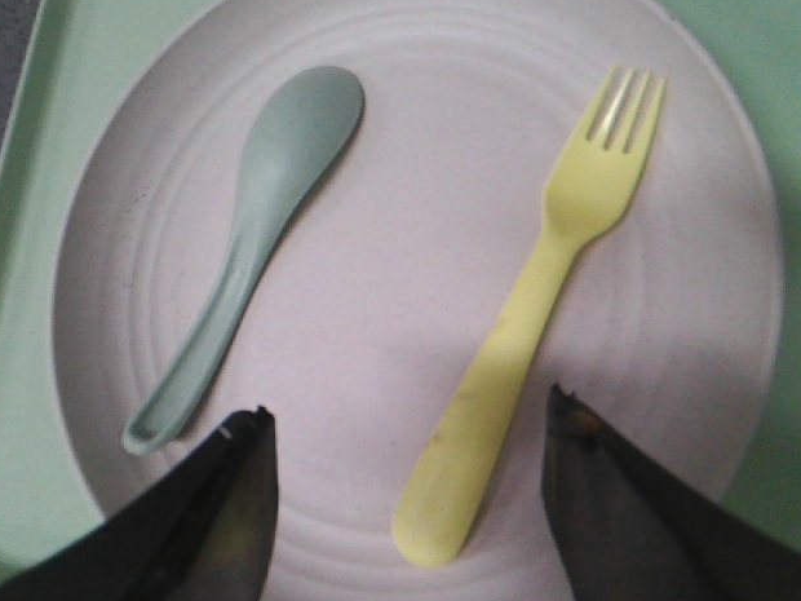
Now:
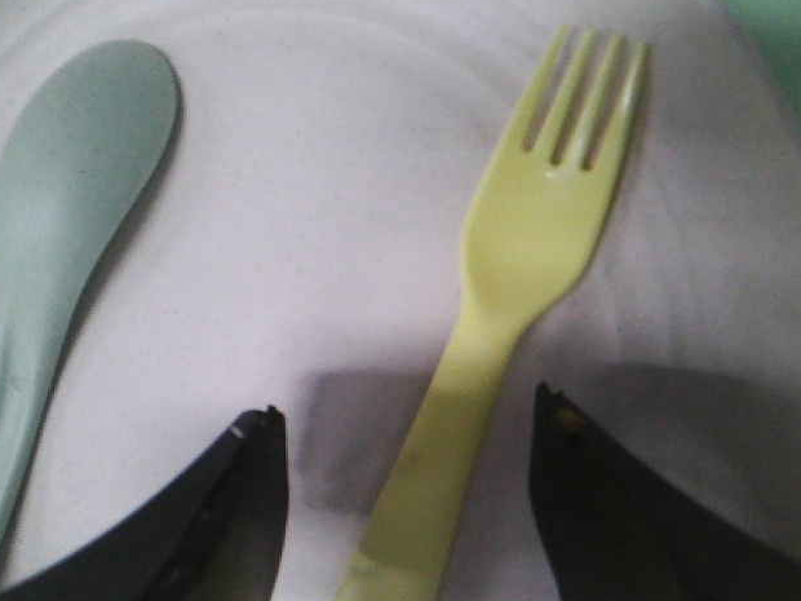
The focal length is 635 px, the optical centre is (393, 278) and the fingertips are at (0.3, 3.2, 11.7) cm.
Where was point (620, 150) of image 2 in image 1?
[648, 141]
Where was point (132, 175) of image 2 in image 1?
[330, 145]
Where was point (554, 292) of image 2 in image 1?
[602, 227]
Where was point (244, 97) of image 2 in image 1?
[405, 104]
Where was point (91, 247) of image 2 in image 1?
[300, 187]
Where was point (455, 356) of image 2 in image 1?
[534, 260]
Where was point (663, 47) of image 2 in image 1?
[677, 80]
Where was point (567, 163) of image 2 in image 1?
[614, 148]
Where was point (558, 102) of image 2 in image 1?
[610, 112]
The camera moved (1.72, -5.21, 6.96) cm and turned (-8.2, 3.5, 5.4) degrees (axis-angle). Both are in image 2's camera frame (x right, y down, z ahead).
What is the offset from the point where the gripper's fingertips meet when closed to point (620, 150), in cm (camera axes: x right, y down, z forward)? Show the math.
Same point in image 1: (648, 141)
Lens distortion: small
Corrected for the turn = (648, 141) rotated by (8.2, -3.5, -5.4) degrees = (596, 24)
Disparity in y = 24 - 150 = -126 px
Pixels from centre = 24 - 278 = -254 px
Depth = (focal length * move down - pixels from centre * move ahead) / disparity = (635 * (-5.21) - (-254) * 6.96) / (-126) = (-3308.35 - (-1767.84)) / (-126) = -1540.51 / (-126) = 12.2 cm
Right of the camera = (x - centre x) * depth / focal length = (620 - 393) * 12.2 / 635 = 4.4 cm
Down from the camera = (y - centre y) * depth / focal length = (150 - 278) * 12.2 / 635 = -2.5 cm
From the fingertips = (right, down, depth) - fingertips = (4.4, -2.5, 12.2) - (0.3, 3.2, 11.7) = (4.1, -5.7, 0.5) cm
Is that point where the fingertips would close? no
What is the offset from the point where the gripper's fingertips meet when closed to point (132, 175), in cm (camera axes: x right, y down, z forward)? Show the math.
Same point in image 1: (330, 145)
Lens distortion: small
Corrected for the turn = (330, 145) rotated by (8.2, -3.5, -5.4) degrees = (270, 54)
Disparity in x = 270 - 132 = 138 px
Pixels from centre = 270 - 393 = -123 px
Depth = (focal length * move right - pixels from centre * move ahead) / disparity = (635 * 1.72 - (-123) * 6.96) / 138 = (1092.2 - (-856.08)) / 138 = 1948.28 / 138 = 14.1 cm
Right of the camera = (x - centre x) * depth / focal length = (132 - 393) * 14.1 / 635 = -5.8 cm
Down from the camera = (y - centre y) * depth / focal length = (175 - 278) * 14.1 / 635 = -2.3 cm
From the fingertips = (right, down, depth) - fingertips = (-5.8, -2.3, 14.1) - (0.3, 3.2, 11.7) = (-6.1, -5.5, 2.4) cm
Is that point where the fingertips would close? no
